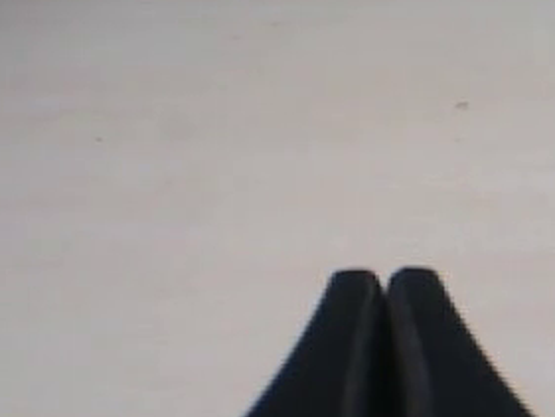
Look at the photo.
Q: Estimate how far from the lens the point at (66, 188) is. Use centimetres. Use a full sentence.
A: From the viewpoint of this photo, the point at (66, 188) is 50.4 centimetres away.
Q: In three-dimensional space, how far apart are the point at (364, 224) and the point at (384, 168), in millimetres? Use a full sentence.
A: The estimated distance from the point at (384, 168) to the point at (364, 224) is 45 millimetres.
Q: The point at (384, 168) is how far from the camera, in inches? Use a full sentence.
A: In this image, the depth of the point at (384, 168) is roughly 19.0 inches.
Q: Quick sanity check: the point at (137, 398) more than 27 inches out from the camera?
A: Nope.
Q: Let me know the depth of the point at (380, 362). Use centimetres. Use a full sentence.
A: The point at (380, 362) sits 9.7 centimetres from the camera.
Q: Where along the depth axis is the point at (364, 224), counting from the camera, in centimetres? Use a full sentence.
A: The estimated depth of the point at (364, 224) from the camera is 44.8 centimetres.
